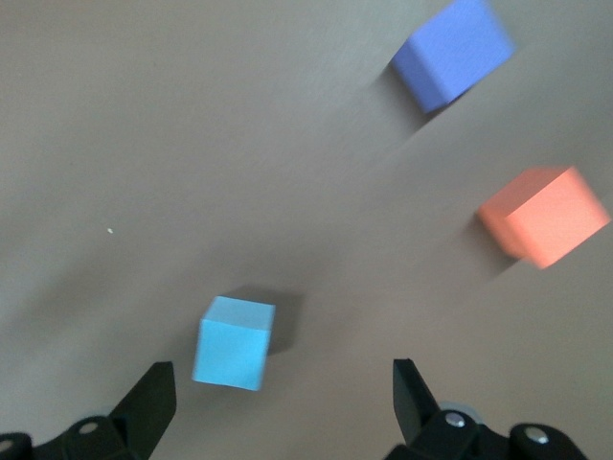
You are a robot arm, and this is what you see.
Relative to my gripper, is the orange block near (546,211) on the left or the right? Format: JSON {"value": "right"}
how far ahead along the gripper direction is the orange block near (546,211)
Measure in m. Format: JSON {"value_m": 0.150}
